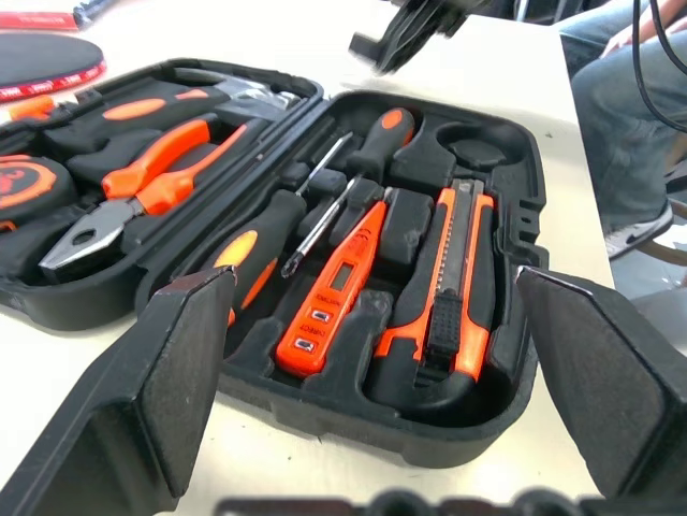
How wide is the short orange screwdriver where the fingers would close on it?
about 1.8 centimeters

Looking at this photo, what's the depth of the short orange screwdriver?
about 16.6 centimeters

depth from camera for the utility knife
about 17.4 centimeters

